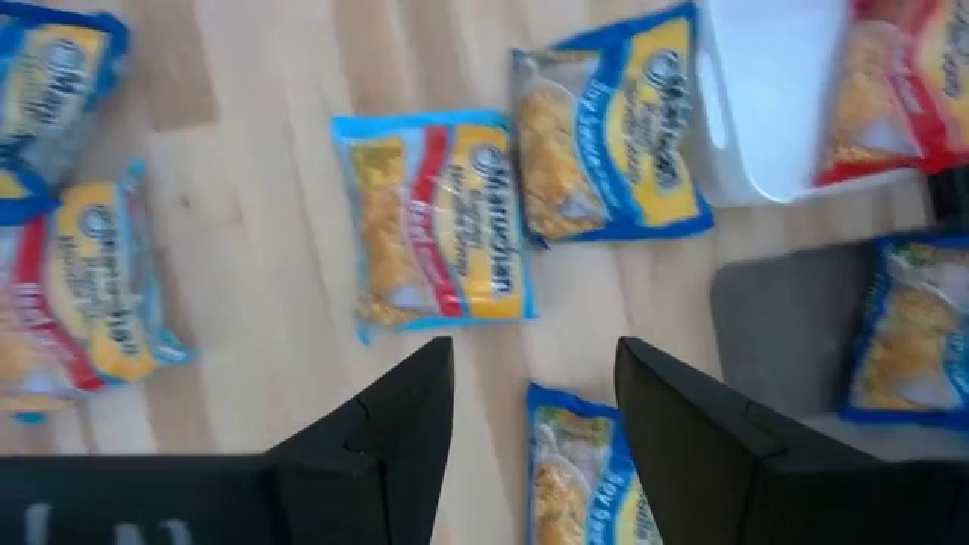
Prompt: Lateral offset, tool tip to the beef packet at (900, 108)? Answer in a sentence.
Response: To be in line with the beef packet at (900, 108), the fingertips should slide 24.4 cm right.

Prompt: Distance between end-effector fingertips and the blue noodle packet at (62, 46)? Reply in plain English.
Response: Straight-line range from the fingertips to the blue noodle packet at (62, 46): 35.1 cm.

Prompt: Robot, how far forward along the gripper's pointing direction is the blue-and-yellow plastic soy-sauce ramen packet at (600, 85) from your fingertips? Answer in a sentence.
Response: The fingertips would draw level with the blue-and-yellow plastic soy-sauce ramen packet at (600, 85) after a forward move of 22.7 cm.

Prompt: If the gripper were to line up with the blue-and-yellow plastic soy-sauce ramen packet at (600, 85), would it shift left or right? Answer in a sentence.
Response: To center on the blue-and-yellow plastic soy-sauce ramen packet at (600, 85), the arm must translate right.

